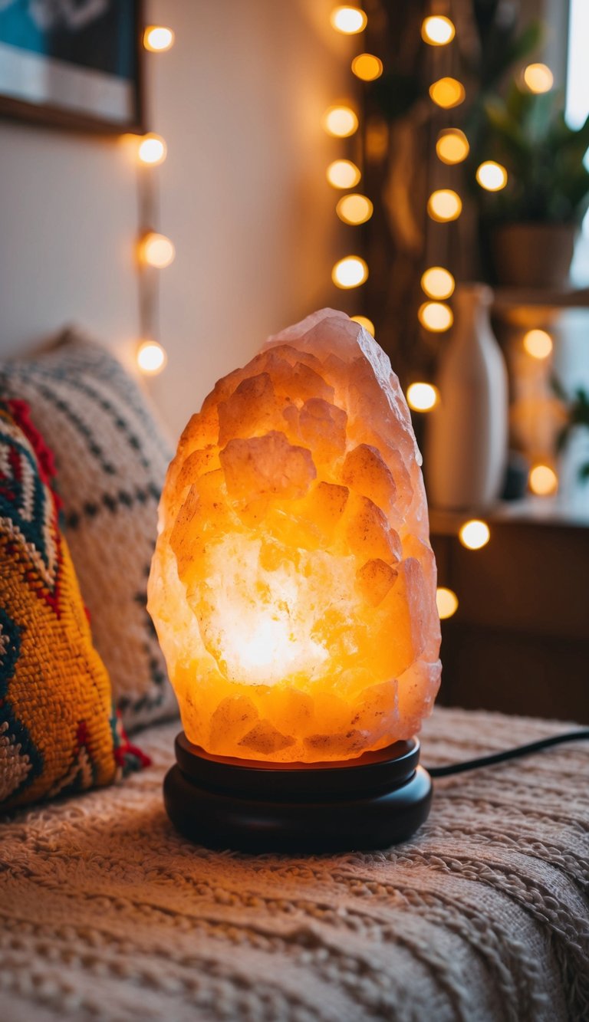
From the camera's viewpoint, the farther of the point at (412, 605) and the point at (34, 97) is the point at (34, 97).
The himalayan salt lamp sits seventy-one centimetres from the camera.
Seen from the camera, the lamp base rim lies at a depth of seventy-two centimetres.
